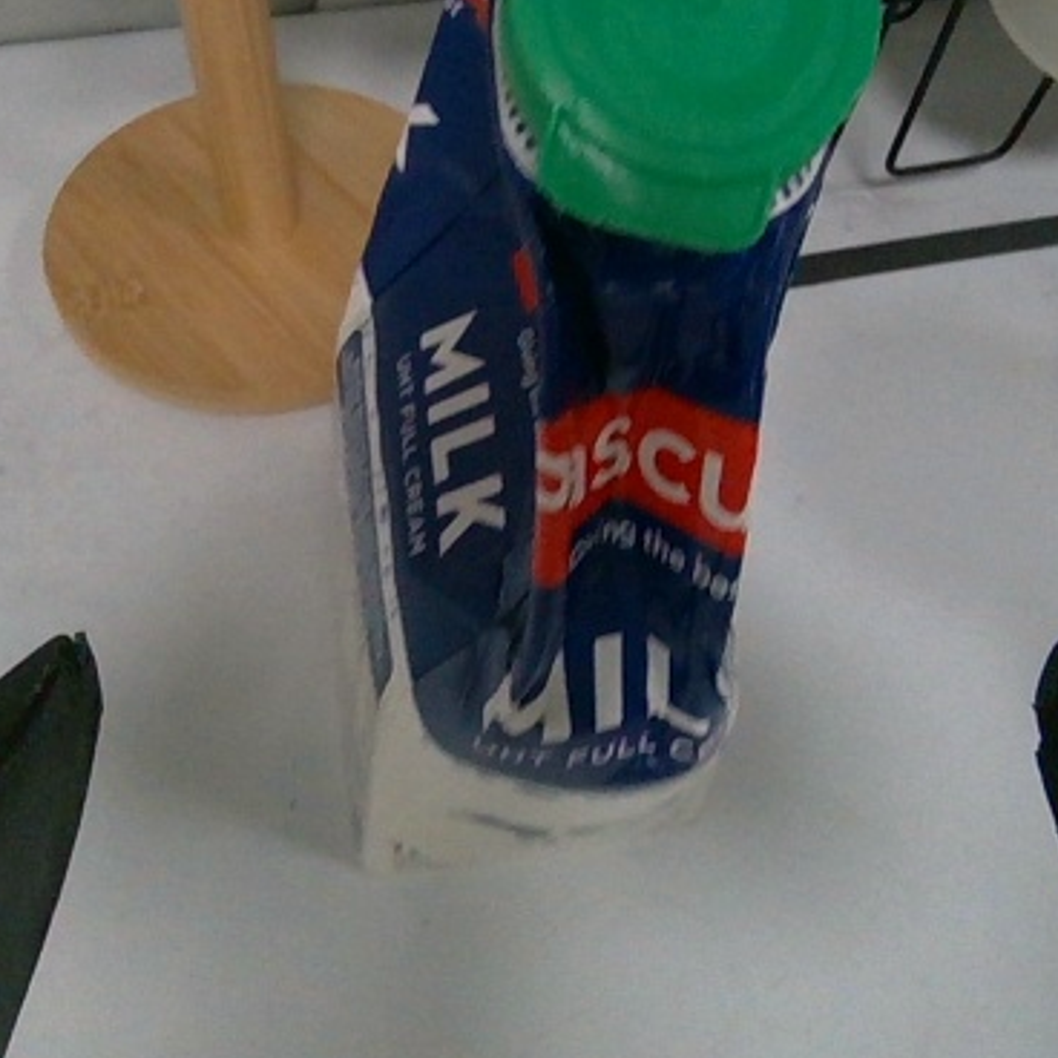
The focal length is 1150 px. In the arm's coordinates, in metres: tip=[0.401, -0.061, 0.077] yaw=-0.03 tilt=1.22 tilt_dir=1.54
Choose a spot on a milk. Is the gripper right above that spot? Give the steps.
Milk: at (631, 421)
Going straight down, the gripper lands at: (469, 1032)
Error right in the image ≈ 0.008 m
Error up in the image ≈ 0.020 m
Image right, in the arm's axes = (cos(yaw), sin(yaw)) = (cos(-0.03), sin(-0.03)) = (1.000, -0.030)
Image up, in the arm's axes = (-sin(yaw), cos(yaw)) = (0.030, 1.000)
Move = error right × image right + error up × image up = 0.008 × (1.000, -0.030) + 0.020 × (0.030, 1.000) = (0.009, 0.020) m
Goal = tip + move = (0.401, -0.061) + (0.009, 0.020) = (0.410, -0.041) m
Distance to move = √(0.009² + 0.020²) = 0.022 m
Lined up (within 0.02 m)? 0.022 ≥ 0.02, so no
